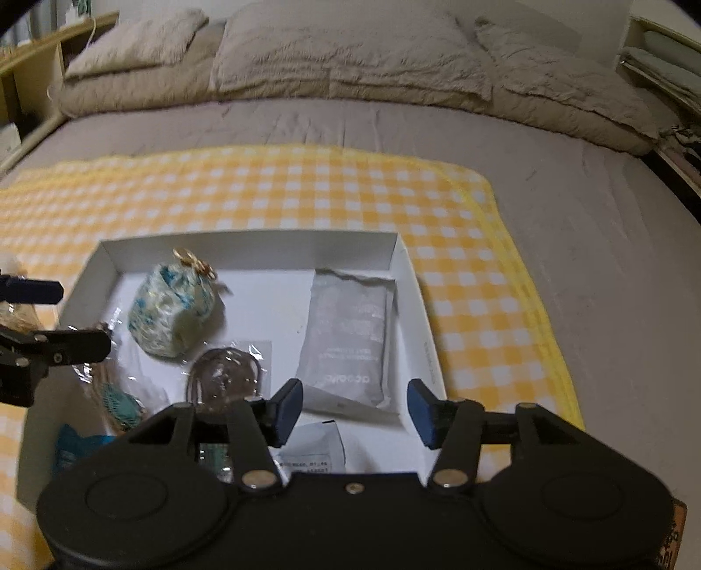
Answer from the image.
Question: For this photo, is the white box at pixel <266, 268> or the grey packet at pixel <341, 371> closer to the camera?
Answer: The grey packet is in front.

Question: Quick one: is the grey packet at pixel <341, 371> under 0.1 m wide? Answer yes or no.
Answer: yes

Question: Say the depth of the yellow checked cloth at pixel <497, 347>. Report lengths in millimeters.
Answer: 295 mm, roughly.

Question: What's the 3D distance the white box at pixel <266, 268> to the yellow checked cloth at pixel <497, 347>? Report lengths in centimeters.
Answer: Roughly 24.1 cm.

